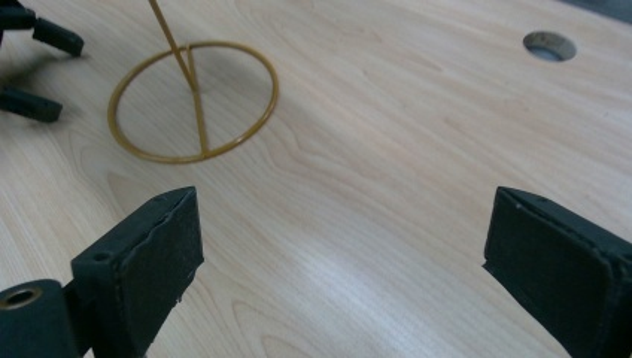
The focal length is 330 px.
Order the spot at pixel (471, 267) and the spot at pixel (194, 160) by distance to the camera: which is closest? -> the spot at pixel (471, 267)
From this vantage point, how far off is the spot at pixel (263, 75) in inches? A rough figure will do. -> around 13 inches
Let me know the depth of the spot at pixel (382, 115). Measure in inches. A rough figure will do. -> around 11 inches
